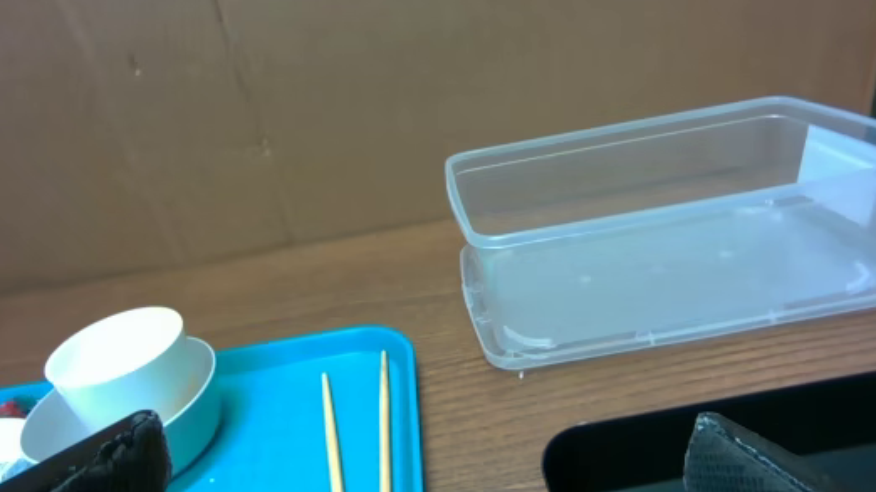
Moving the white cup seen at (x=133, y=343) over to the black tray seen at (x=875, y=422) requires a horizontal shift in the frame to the right.
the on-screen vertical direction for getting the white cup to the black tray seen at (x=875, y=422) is down
